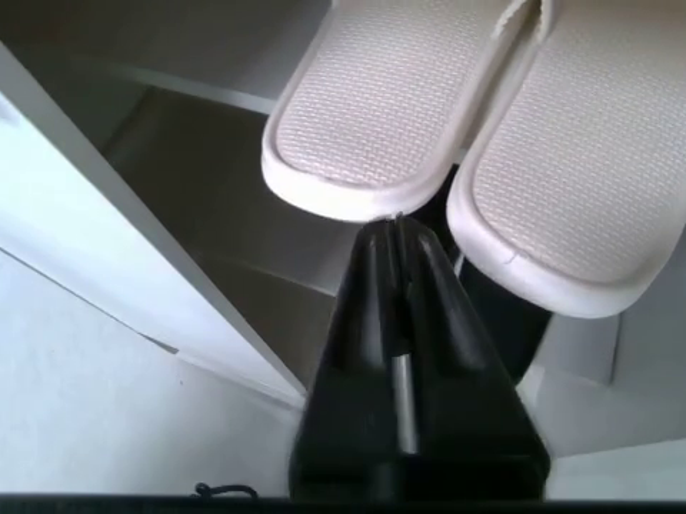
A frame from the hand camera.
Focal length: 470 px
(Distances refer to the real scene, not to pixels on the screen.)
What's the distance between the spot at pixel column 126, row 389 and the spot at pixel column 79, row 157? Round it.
69 centimeters
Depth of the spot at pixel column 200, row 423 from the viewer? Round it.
79 centimeters
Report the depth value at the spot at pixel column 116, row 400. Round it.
83 centimeters
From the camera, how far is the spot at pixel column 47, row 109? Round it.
23 centimeters
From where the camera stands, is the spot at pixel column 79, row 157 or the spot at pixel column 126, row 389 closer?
the spot at pixel column 79, row 157
